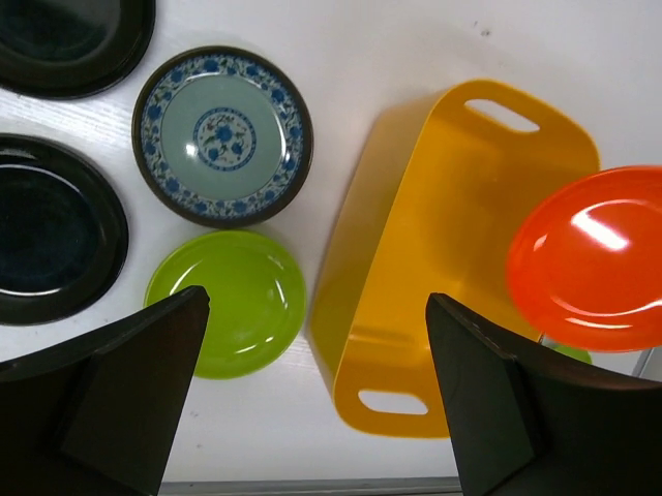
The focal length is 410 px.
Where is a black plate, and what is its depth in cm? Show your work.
Position in the image: (63, 221)
Opposite edges: (64, 149), (64, 317)
Size in pixels = 317 - 149 = 168 px
Real size ≈ 13.7 cm
Distance = focal length × real size / size in pixels = 410 × 13.7 / 168 = 33.4 cm
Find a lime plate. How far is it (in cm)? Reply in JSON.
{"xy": [249, 274], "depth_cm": 39.0}
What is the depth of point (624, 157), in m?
0.544
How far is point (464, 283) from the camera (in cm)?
47.5
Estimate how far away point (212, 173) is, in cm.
35.9
